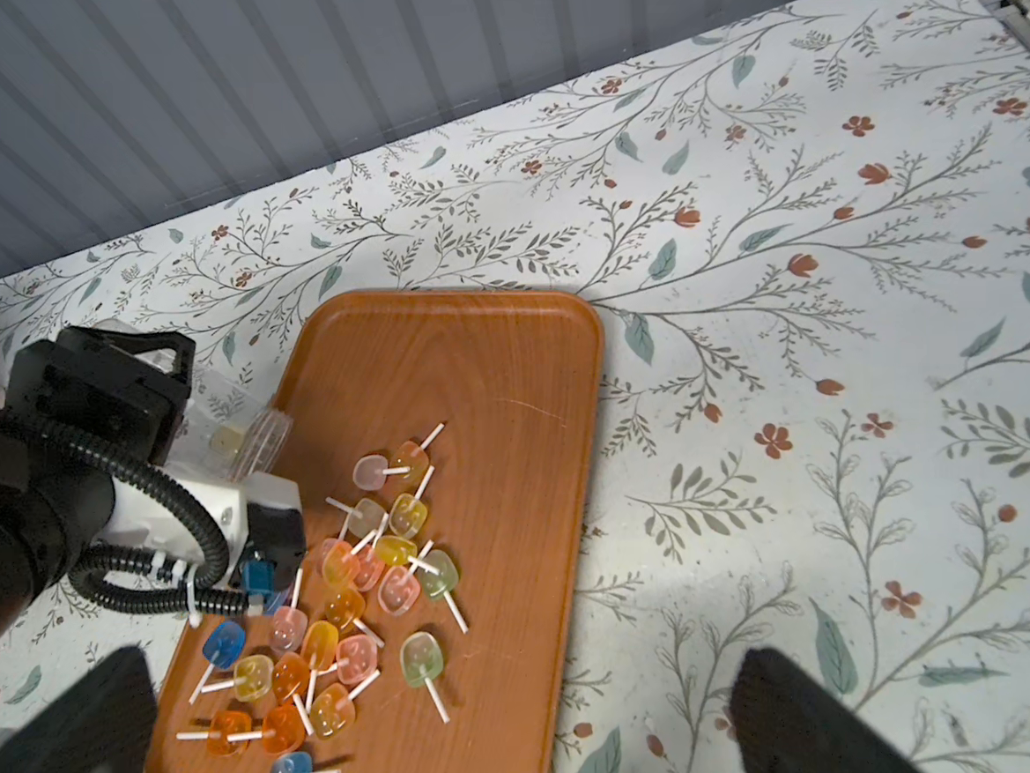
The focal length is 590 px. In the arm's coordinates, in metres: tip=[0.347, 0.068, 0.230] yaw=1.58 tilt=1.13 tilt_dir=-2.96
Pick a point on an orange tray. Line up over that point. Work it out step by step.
Orange tray: at (481, 362)
Where the gripper would land: (614, 769)
Error right in the picture ≈ -0.053 m
Error up in the picture ≈ 0.204 m
Picture right, in the arm's axes = (cos(yaw), sin(yaw)) = (cos(1.58), sin(1.58)) = (-0.009, 1.000)
Picture up, in the arm's axes = (-sin(yaw), cos(yaw)) = (-1.000, -0.009)
Move = error right · picture right + error up · picture up = -0.053 · (-0.009, 1.000) + 0.204 · (-1.000, -0.009) = (-0.204, -0.055) m
Goal = tip + move = (0.347, 0.068) + (-0.204, -0.055) = (0.143, 0.013) m
Distance to move = √((-0.204)² + (-0.055)²) = 0.211 m
Lined up to begin with (within 0.02 m)? 0.211 ≥ 0.02, so no
